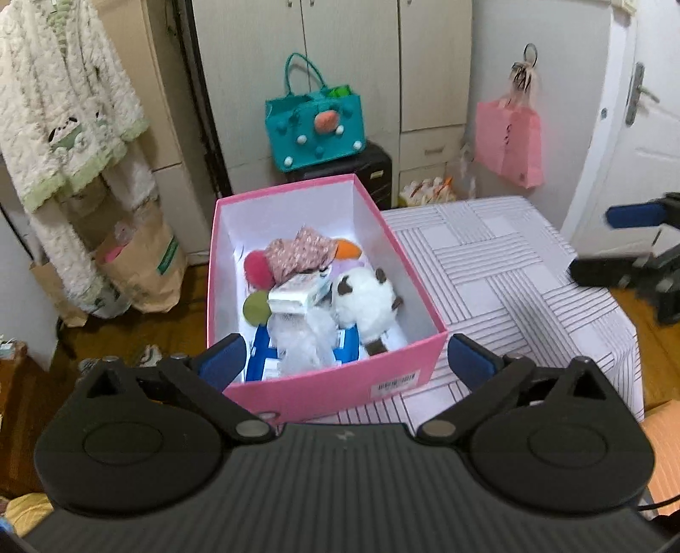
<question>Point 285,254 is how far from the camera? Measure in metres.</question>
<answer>Around 0.378 m</answer>
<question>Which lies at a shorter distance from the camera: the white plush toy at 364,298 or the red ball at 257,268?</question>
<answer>The white plush toy</answer>
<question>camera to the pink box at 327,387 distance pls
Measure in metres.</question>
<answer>Around 0.255 m</answer>
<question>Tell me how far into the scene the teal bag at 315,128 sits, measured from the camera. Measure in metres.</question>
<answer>Around 0.872 m</answer>
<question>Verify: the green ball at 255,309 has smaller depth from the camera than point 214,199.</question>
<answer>Yes</answer>
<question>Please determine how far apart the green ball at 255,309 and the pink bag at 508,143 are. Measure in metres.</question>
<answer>Around 1.039 m</answer>
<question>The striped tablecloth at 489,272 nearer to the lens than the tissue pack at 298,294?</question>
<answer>No</answer>
